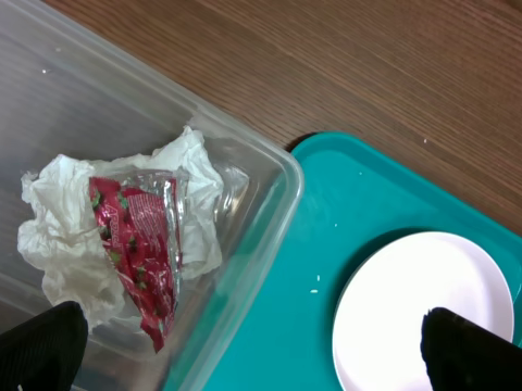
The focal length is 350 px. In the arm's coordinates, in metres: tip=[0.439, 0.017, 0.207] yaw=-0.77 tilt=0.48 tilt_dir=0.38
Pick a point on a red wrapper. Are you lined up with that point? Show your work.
Red wrapper: at (137, 202)
Spot straight below the gripper: (206, 235)
Gap right in the image ≈ -0.047 m
Gap up in the image ≈ 0.025 m
Image right, in the arm's axes = (cos(yaw), sin(yaw)) = (cos(-0.77), sin(-0.77)) = (0.718, -0.696)
Image up, in the arm's axes = (-sin(yaw), cos(yaw)) = (0.696, 0.718)
Move = gap right × image right + gap up × image up = -0.047 × (0.718, -0.696) + 0.025 × (0.696, 0.718) = (-0.016, 0.051) m
New position = tip + move = (0.439, 0.017) + (-0.016, 0.051) = (0.423, 0.068) m
Distance to move = √((-0.016)² + 0.051²) = 0.053 m
Lined up (within 0.02 m)? 0.053 ≥ 0.02, so no
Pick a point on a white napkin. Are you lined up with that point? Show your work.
White napkin: at (60, 244)
Spot straight below the gripper: (206, 235)
Gap right in the image ≈ -0.101 m
Gap up in the image ≈ -0.005 m
Image right, in the arm's axes = (cos(yaw), sin(yaw)) = (cos(-0.77), sin(-0.77)) = (0.718, -0.696)
Image up, in the arm's axes = (-sin(yaw), cos(yaw)) = (0.696, 0.718)
Move = gap right × image right + gap up × image up = -0.101 × (0.718, -0.696) + (-0.005) × (0.696, 0.718) = (-0.076, 0.067) m
New position = tip + move = (0.439, 0.017) + (-0.076, 0.067) = (0.363, 0.084) m
Distance to move = √((-0.076)² + 0.067²) = 0.101 m
Lined up (within 0.02 m)? 0.101 ≥ 0.02, so no
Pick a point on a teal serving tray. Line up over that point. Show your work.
Teal serving tray: at (369, 202)
Spot straight below the gripper: (206, 235)
Gap right in the image ≈ 0.153 m
Gap up in the image ≈ 0.023 m
Image right, in the arm's axes = (cos(yaw), sin(yaw)) = (cos(-0.77), sin(-0.77)) = (0.718, -0.696)
Image up, in the arm's axes = (-sin(yaw), cos(yaw)) = (0.696, 0.718)
Move = gap right × image right + gap up × image up = 0.153 × (0.718, -0.696) + 0.023 × (0.696, 0.718) = (0.126, -0.090) m
New position = tip + move = (0.439, 0.017) + (0.126, -0.090) = (0.565, -0.073) m
Distance to move = √(0.126² + (-0.090)²) = 0.155 m
Already lined up (within 0.02 m)? 0.155 ≥ 0.02, so no
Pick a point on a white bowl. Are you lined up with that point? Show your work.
White bowl: at (432, 270)
Spot straight below the gripper: (206, 235)
Gap right in the image ≈ 0.218 m
Gap up in the image ≈ -0.042 m
Image right, in the arm's axes = (cos(yaw), sin(yaw)) = (cos(-0.77), sin(-0.77)) = (0.718, -0.696)
Image up, in the arm's axes = (-sin(yaw), cos(yaw)) = (0.696, 0.718)
Move = gap right × image right + gap up × image up = 0.218 × (0.718, -0.696) + (-0.042) × (0.696, 0.718) = (0.127, -0.182) m
New position = tip + move = (0.439, 0.017) + (0.127, -0.182) = (0.566, -0.165) m
Distance to move = √(0.127² + (-0.182)²) = 0.222 m
Lined up (within 0.02 m)? 0.222 ≥ 0.02, so no
